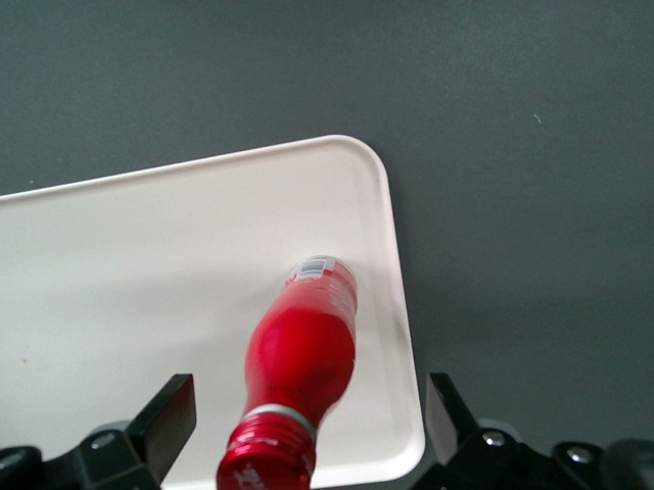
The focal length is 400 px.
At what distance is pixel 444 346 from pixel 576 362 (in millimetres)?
100

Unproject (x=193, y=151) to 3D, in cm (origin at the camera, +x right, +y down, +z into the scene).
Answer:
(-9.7, -6.6, 27.5)

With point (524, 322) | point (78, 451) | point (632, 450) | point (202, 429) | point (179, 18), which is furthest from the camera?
point (202, 429)

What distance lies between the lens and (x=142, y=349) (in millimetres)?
302

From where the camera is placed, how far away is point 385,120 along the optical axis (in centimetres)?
26.7

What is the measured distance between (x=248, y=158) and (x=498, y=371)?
0.241m

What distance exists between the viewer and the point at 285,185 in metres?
0.277

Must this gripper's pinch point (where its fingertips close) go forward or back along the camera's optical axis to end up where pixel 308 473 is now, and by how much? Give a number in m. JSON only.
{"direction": "back", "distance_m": 0.048}

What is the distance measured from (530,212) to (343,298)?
0.158 metres

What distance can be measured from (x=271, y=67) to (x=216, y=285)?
0.519 feet

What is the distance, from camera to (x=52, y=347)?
0.305 metres

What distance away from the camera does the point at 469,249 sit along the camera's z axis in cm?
28.0

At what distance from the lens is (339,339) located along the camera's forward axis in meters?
0.154

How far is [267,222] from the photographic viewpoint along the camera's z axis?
0.282 m

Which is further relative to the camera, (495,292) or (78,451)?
(495,292)

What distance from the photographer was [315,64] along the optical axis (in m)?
0.262

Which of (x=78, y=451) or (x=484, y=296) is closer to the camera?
(x=78, y=451)

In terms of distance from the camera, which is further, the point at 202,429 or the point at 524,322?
the point at 202,429

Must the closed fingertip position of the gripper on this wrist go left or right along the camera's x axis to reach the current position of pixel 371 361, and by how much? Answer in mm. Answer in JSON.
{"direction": "right", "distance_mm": 40}

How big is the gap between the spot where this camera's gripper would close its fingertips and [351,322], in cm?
3.6

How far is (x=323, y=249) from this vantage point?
284 millimetres

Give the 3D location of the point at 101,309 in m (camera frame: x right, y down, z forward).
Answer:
(-0.175, 0.049, 0.298)

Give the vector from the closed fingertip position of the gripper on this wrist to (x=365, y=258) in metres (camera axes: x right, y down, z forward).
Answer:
(0.034, -0.044, 0.128)

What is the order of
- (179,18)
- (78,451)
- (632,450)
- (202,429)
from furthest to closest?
(202,429), (179,18), (632,450), (78,451)

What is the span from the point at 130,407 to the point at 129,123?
8.64 inches

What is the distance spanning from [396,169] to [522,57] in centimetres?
10.9

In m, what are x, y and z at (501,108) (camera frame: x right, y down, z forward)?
(0.114, -0.092, 0.263)
